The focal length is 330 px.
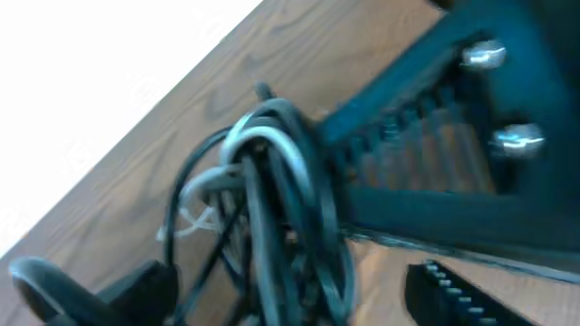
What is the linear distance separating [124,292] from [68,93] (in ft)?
1.18

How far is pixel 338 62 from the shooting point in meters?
0.42

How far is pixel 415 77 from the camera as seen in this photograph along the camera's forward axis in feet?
0.26

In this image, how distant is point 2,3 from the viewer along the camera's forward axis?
11.23 inches

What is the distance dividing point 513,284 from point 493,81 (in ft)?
0.79

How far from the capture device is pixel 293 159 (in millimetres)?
94

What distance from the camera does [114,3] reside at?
1.176 feet

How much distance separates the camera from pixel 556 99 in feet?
0.19

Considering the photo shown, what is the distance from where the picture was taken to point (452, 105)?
7.9 cm

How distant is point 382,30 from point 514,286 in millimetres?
334

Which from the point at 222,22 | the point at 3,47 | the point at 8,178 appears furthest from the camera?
the point at 222,22

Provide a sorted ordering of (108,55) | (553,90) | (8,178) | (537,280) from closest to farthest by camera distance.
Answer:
(553,90), (537,280), (8,178), (108,55)

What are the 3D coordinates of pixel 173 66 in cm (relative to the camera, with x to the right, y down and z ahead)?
(-15.7, -13.1, 44.8)

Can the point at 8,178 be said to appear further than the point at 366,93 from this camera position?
Yes

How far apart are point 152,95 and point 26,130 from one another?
0.14 m

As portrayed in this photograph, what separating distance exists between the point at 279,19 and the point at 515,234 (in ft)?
1.64

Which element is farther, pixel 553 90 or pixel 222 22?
pixel 222 22

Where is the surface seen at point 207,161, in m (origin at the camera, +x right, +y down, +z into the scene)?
(-0.091, -0.002, 0.367)

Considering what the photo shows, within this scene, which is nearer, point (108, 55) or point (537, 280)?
point (537, 280)

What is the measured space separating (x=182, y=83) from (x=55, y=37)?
0.16 m

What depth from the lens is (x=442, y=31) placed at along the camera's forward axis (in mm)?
76

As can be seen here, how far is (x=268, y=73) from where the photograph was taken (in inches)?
17.11

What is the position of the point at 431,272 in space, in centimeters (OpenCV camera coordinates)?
(3.6, 2.7, 8.3)
